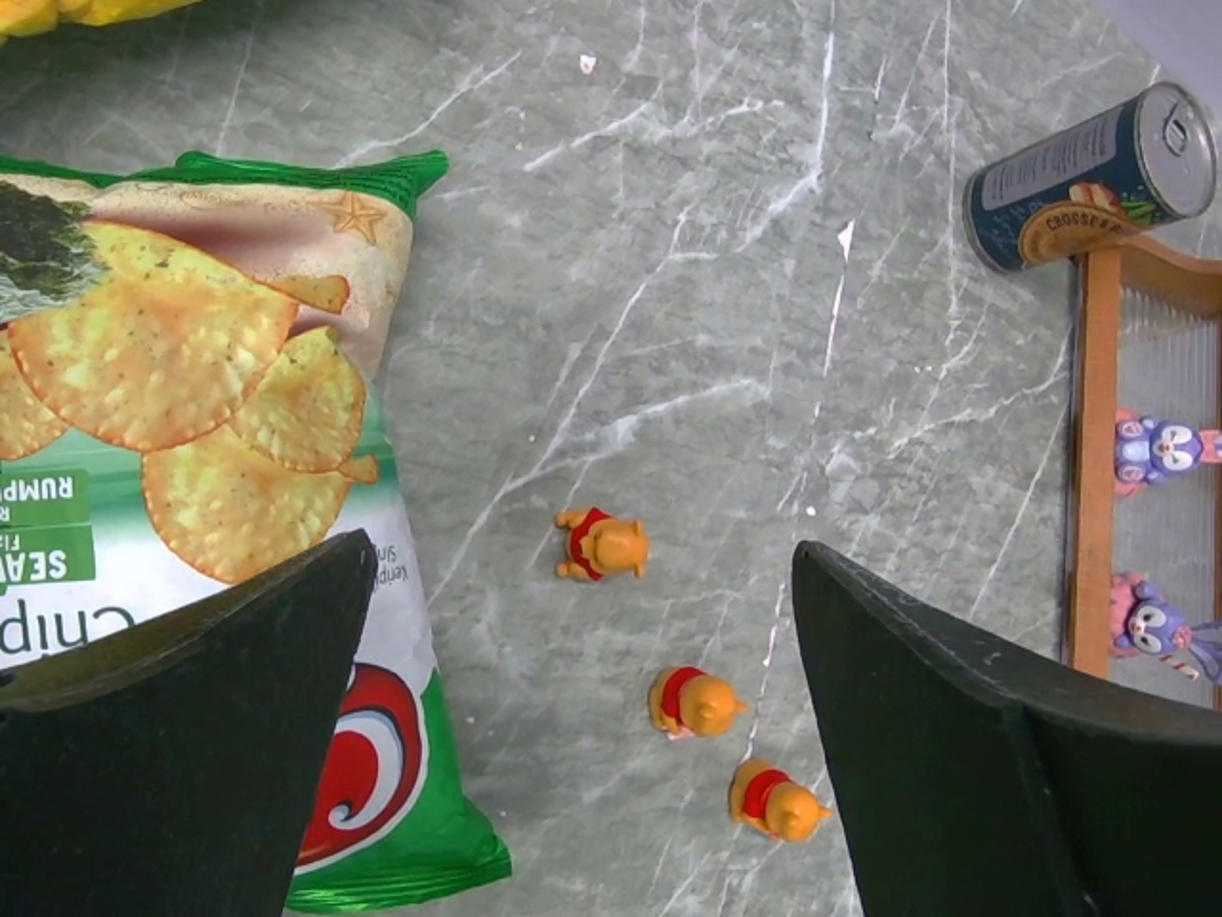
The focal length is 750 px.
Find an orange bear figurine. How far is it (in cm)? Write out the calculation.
Pixel: (608, 545)
Endpoints: (602, 511), (602, 577)
Size in the image = 577 − 511 = 66 px
Real size ≈ 2.9 cm
Depth = focal length × real size ÷ size in the image = 750 × 2.9 ÷ 66 = 33.0 cm
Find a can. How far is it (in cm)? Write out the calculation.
Pixel: (1131, 170)
Endpoints: (1071, 129), (1107, 242)
Size in the image = √((1107 − 1071)² + (242 − 129)²) = 119 px
Real size ≈ 6.7 cm
Depth = focal length × real size ÷ size in the image = 750 × 6.7 ÷ 119 = 42.2 cm
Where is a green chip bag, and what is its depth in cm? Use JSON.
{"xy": [197, 306], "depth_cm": 20.8}
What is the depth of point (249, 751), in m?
0.100
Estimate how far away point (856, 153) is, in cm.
44.2
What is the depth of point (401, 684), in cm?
23.6
